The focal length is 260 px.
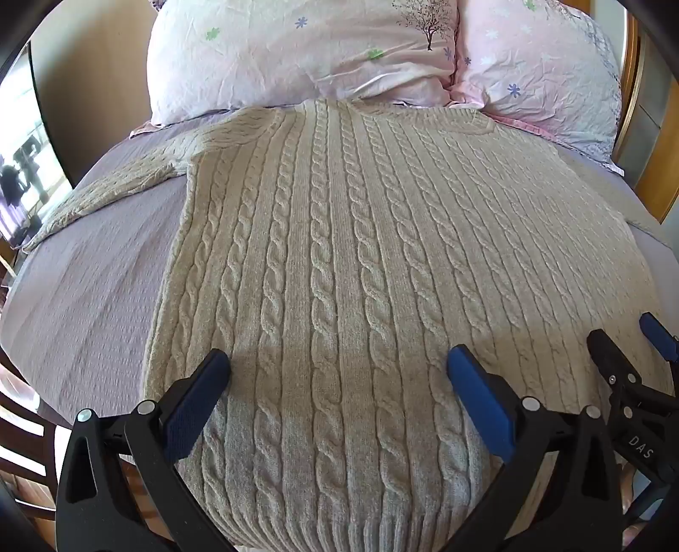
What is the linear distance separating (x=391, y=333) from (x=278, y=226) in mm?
92

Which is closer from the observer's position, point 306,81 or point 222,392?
point 222,392

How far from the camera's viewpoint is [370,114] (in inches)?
10.59

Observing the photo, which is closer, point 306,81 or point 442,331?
point 442,331

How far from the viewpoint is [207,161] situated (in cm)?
18.5

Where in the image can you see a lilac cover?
(85,289)

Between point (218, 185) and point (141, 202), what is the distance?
3.86 inches

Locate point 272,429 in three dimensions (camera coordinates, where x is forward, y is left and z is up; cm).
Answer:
(8.9, 2.6, -6.1)

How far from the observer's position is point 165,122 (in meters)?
0.315

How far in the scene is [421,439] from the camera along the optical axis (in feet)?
0.278

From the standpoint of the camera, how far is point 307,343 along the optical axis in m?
0.111

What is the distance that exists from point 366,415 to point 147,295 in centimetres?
13.9

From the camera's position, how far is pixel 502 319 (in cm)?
11.5

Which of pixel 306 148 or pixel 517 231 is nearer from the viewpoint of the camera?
pixel 517 231

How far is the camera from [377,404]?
3.75 inches

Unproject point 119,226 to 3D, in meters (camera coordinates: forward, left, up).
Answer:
(0.172, 0.201, 0.046)

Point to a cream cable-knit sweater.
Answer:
[340,255]

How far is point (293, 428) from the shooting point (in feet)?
0.293

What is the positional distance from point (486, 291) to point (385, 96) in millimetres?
309
